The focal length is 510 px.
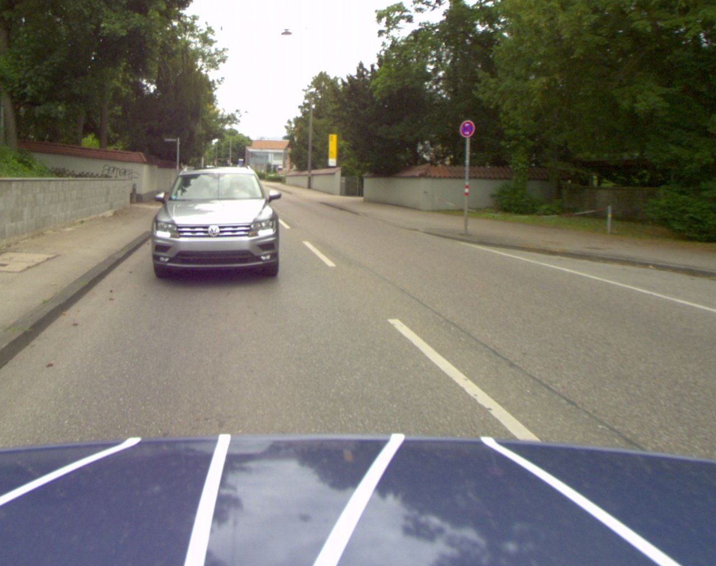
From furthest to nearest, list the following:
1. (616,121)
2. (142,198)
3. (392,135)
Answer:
(392,135) → (142,198) → (616,121)

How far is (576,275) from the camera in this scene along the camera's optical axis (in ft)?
33.4

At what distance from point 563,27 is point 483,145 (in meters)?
13.7

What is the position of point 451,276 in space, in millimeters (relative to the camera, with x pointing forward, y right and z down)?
(8918, 1345, -162)

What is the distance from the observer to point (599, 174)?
2596 cm

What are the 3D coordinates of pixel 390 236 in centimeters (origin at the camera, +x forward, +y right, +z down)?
(1447, 71, -128)

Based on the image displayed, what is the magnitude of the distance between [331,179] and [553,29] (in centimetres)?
3039

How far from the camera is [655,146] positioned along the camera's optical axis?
1523 centimetres

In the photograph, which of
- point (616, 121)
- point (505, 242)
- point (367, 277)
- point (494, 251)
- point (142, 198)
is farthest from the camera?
point (142, 198)

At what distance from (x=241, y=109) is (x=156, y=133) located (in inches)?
525

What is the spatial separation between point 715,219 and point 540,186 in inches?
435

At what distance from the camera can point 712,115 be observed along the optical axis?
14730 mm

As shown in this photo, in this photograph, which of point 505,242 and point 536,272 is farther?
point 505,242

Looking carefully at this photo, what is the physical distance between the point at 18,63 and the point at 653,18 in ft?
59.8

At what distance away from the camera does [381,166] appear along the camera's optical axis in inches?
1046

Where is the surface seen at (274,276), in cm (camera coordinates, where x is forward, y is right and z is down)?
(732, -123, -7)

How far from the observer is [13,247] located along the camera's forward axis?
26.9ft

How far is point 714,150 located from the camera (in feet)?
47.4

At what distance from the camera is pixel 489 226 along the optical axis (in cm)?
1824

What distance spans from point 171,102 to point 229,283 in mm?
17864

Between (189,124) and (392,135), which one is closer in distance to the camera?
(189,124)

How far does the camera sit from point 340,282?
7851 millimetres

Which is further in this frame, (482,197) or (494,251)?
(482,197)
